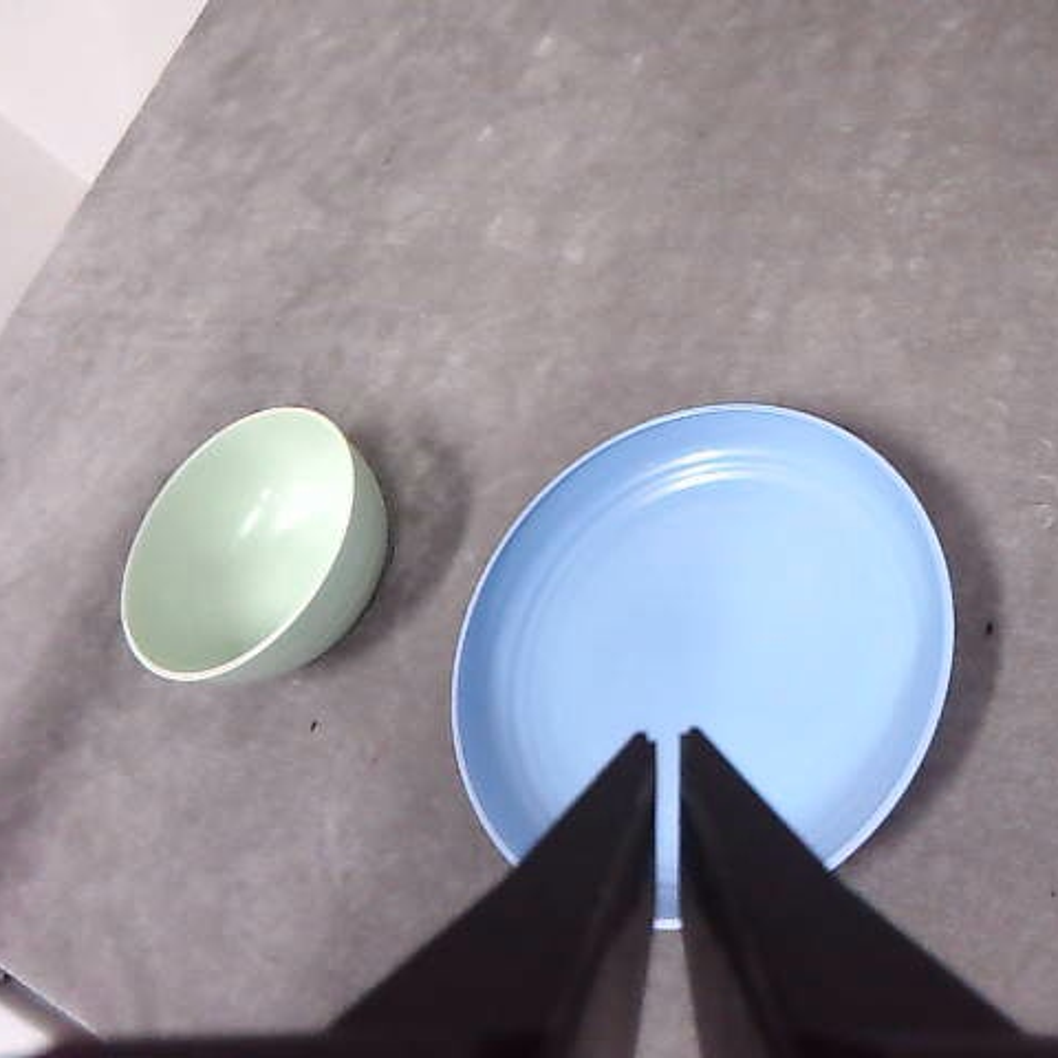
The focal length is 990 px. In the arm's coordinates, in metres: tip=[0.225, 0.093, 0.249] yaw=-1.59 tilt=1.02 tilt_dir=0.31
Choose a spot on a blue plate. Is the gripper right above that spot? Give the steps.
Blue plate: pixel (726, 574)
Going straight down, the gripper lands at: (1021, 998)
Error right in the image ≈ -0.082 m
Error up in the image ≈ 0.155 m
Image right, in the arm's axes = (cos(yaw), sin(yaw)) = (cos(-1.59), sin(-1.59)) = (-0.019, -1.000)
Image up, in the arm's axes = (-sin(yaw), cos(yaw)) = (1.000, -0.019)
Move = error right × image right + error up × image up = -0.082 × (-0.019, -1.000) + 0.155 × (1.000, -0.019) = (0.157, 0.079) m
Goal = tip + move = (0.225, 0.093) + (0.157, 0.079) = (0.382, 0.172) m
Distance to move = √(0.157² + 0.079²) = 0.176 m
Lined up (within 0.02 m)? 0.176 ≥ 0.02, so no
